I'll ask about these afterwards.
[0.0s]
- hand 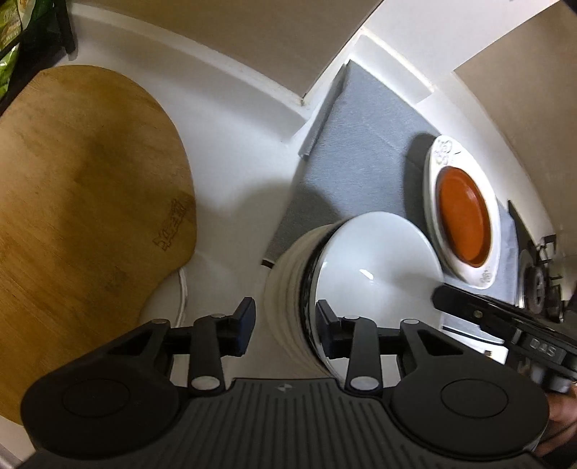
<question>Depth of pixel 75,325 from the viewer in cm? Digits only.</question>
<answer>14.4</answer>
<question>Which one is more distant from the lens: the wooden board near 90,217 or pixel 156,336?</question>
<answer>wooden board near 90,217</answer>
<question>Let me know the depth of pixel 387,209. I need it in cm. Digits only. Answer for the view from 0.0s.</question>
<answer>27.7</answer>
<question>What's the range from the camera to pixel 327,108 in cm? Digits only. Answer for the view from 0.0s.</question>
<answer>26.8</answer>
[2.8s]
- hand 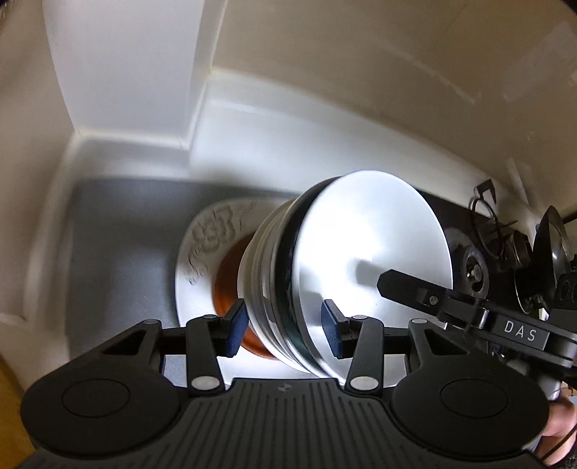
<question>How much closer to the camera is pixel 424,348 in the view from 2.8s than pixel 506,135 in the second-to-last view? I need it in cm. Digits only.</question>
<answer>34.2</answer>
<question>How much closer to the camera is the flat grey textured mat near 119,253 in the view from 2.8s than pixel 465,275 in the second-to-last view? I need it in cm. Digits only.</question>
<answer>5.0</answer>
